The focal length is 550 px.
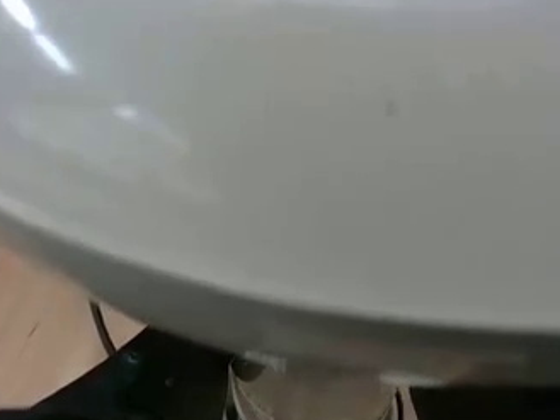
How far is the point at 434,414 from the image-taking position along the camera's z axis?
8.6 cm

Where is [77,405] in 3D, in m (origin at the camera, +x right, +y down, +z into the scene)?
(-0.022, 0.021, 0.059)

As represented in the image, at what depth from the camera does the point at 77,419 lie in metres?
0.038

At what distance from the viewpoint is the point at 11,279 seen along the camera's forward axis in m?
0.221

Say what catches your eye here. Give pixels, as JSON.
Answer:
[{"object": "bulb", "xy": [349, 123]}]

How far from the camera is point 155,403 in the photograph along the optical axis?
6.0cm

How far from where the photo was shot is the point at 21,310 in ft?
0.693

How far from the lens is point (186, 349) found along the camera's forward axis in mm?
75

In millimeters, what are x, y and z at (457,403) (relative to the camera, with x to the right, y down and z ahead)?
(25, 27, 79)

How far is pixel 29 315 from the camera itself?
0.687 feet

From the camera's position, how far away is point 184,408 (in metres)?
0.066
